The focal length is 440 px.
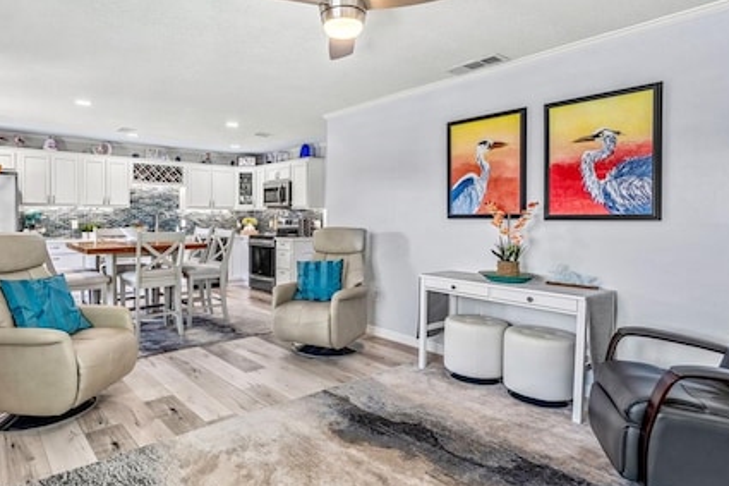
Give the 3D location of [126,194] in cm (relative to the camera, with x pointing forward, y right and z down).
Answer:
(674, -387, -78)

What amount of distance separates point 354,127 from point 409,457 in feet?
11.4

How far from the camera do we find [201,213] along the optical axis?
7.99 m

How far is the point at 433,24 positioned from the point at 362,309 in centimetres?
241

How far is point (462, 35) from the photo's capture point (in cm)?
299

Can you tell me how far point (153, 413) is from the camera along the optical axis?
8.77 feet

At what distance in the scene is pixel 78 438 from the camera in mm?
2316

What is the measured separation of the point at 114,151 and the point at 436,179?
5479 mm

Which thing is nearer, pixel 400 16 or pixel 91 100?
pixel 400 16

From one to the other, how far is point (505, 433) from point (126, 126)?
18.1ft

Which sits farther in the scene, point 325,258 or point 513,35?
point 325,258

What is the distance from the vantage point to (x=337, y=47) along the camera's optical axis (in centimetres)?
244

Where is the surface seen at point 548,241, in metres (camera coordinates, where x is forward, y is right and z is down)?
(3.51, 1.34, -0.02)

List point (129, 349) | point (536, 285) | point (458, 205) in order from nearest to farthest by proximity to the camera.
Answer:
point (129, 349), point (536, 285), point (458, 205)

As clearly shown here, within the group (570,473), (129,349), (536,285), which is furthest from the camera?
(536,285)

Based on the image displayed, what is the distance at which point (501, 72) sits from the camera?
12.1 feet

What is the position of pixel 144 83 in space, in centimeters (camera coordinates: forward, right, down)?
(374, -199, -144)

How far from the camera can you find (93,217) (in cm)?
669

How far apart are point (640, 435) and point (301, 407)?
5.79ft

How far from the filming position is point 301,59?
3.31 m

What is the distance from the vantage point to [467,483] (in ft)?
7.11

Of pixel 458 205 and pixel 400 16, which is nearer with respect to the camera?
pixel 400 16

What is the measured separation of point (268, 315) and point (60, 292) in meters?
2.90
